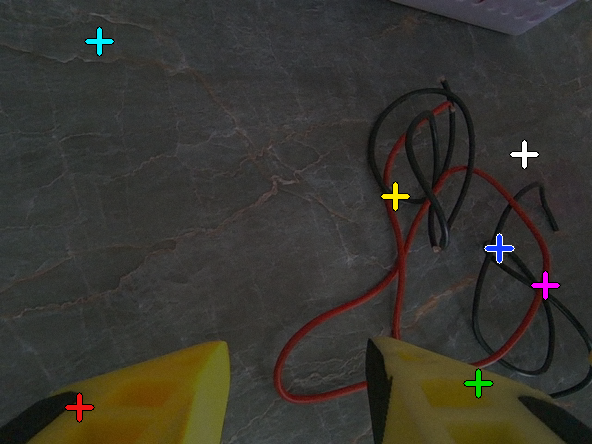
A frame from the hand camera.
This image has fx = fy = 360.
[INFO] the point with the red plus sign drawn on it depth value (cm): 6
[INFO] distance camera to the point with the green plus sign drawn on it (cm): 7
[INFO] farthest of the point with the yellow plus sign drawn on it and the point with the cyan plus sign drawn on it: point with the yellow plus sign drawn on it
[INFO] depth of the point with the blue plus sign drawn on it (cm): 23
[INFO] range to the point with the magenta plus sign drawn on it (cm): 23
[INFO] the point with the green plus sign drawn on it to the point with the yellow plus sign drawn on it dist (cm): 14
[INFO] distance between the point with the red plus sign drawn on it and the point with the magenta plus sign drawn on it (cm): 26
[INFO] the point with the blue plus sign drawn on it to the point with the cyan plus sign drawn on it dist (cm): 25
